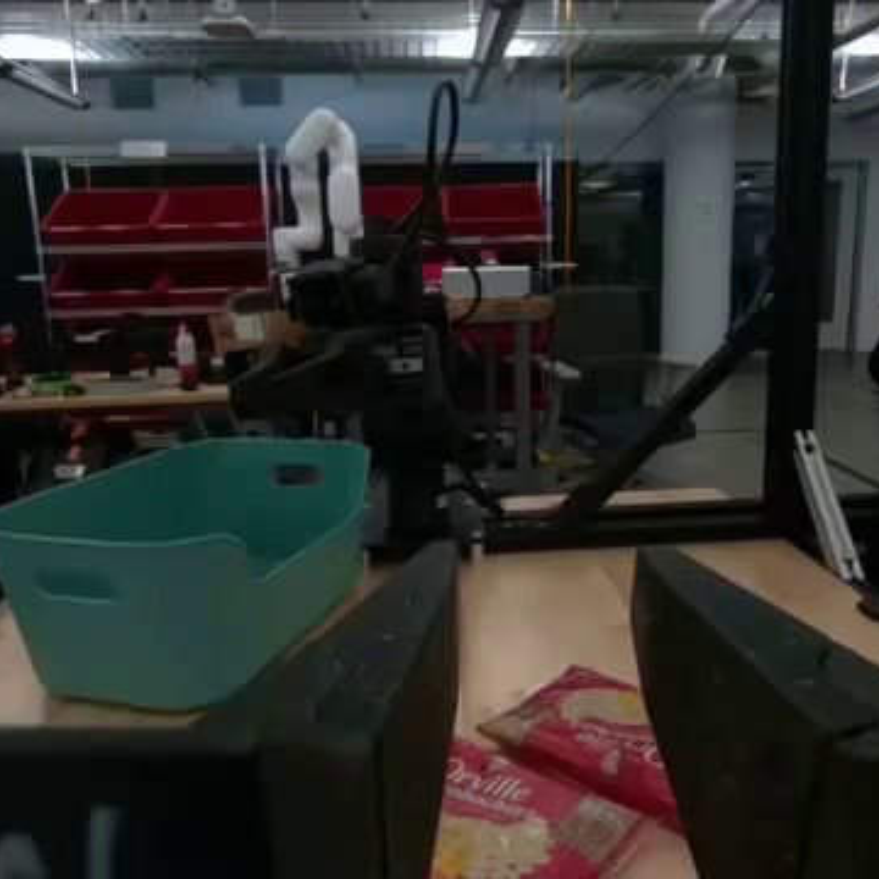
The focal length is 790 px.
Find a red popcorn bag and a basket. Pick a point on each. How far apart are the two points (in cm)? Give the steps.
Red popcorn bag: pixel (526, 828), depth ≈ 36.4 cm
Basket: pixel (179, 560), depth ≈ 45.7 cm
Difference in the image plane ≈ 22.5 cm
Depth difference = 45.7 − 36.4 = 9.3 cm
Total distance = √(difference in the image plane² + depth difference²) = √(22.5² + 9.3²) = 24.3 cm
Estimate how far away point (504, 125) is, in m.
4.468
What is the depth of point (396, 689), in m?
0.065
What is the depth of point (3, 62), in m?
4.030
